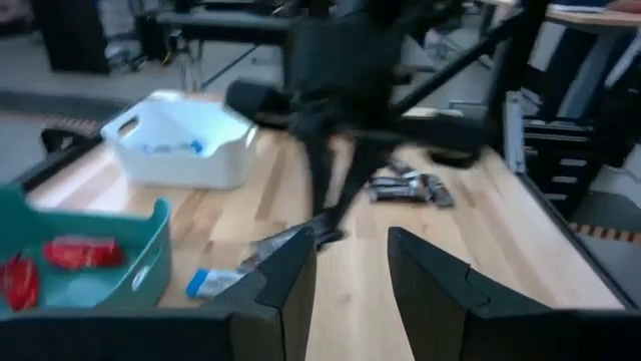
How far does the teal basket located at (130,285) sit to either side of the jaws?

15.8 cm to the left or so.

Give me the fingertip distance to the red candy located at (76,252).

The gap is 34.5 cm.

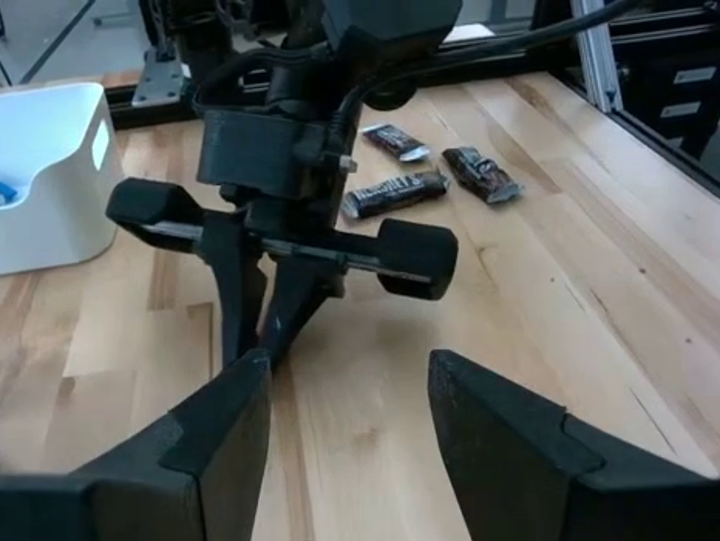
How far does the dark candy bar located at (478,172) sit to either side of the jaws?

12.0 cm to the right or so.

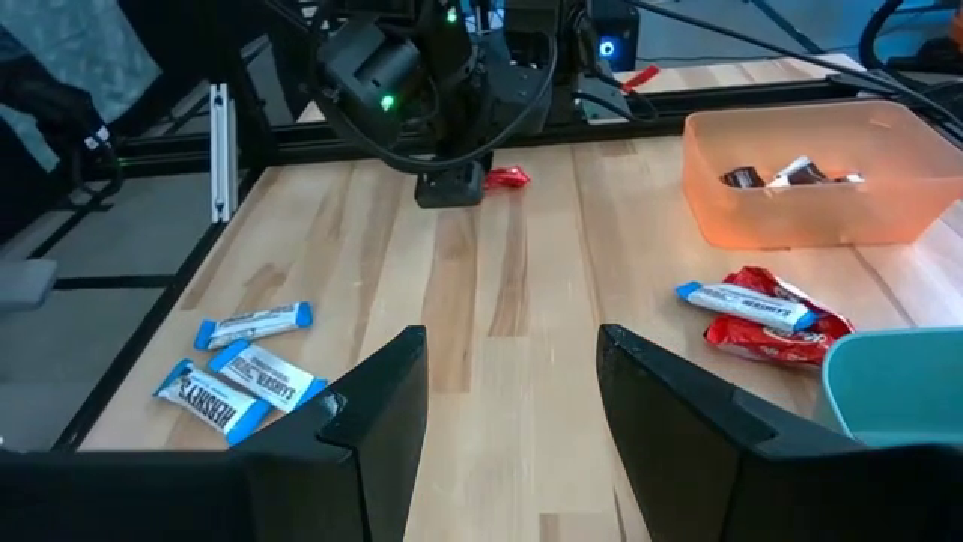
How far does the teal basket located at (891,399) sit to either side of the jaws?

21.6 cm to the right or so.

